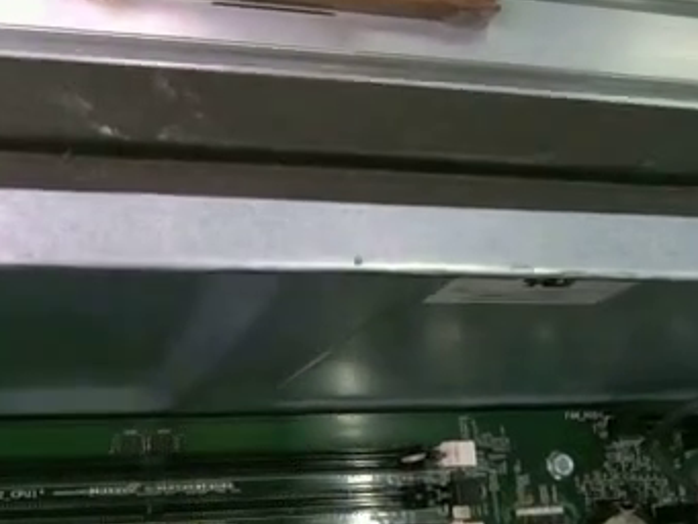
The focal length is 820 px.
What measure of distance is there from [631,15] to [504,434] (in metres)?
0.184

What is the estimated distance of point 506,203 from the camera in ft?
0.261

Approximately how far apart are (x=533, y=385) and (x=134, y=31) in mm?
165

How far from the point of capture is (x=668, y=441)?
0.843 ft

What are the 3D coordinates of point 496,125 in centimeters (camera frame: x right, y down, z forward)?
(1.4, -1.3, 8.0)

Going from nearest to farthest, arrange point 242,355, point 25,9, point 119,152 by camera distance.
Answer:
point 119,152 → point 242,355 → point 25,9

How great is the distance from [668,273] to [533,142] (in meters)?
0.019

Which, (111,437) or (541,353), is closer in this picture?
(541,353)

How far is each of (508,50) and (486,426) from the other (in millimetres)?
145

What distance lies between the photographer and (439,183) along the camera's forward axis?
78 millimetres

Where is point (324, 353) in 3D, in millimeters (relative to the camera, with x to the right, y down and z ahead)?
(-5, 17, 153)

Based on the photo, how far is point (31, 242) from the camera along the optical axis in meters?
0.063

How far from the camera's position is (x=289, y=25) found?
11.11 inches

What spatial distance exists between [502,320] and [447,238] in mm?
70

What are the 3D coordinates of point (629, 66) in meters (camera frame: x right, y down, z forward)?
(0.104, -0.073, 0.326)

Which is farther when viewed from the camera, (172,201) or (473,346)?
(473,346)

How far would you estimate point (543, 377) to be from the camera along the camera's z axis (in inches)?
7.93

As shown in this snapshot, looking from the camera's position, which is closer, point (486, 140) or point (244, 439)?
point (486, 140)

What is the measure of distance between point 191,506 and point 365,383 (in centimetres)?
5.6

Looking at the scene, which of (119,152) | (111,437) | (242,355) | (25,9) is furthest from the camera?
(25,9)

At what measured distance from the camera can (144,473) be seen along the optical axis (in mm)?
199

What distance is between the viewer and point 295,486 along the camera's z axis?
0.211 metres

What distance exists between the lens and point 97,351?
142 mm
